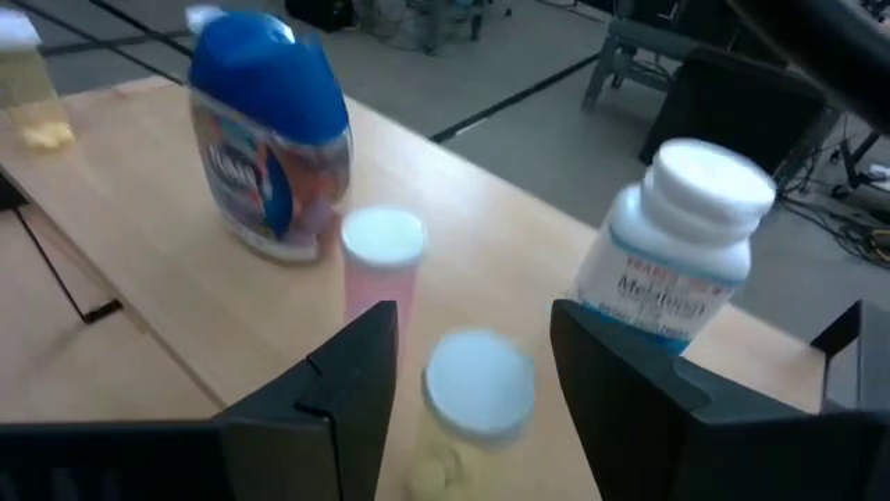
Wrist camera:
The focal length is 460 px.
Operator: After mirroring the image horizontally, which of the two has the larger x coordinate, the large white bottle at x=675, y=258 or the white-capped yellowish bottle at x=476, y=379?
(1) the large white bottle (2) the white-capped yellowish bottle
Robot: 2
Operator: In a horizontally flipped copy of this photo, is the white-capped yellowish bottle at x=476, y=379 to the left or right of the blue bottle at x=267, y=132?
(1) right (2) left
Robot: 2
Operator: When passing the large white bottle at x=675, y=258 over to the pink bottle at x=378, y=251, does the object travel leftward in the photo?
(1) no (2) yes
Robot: 2
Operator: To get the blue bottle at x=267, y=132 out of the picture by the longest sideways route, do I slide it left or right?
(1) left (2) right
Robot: 2
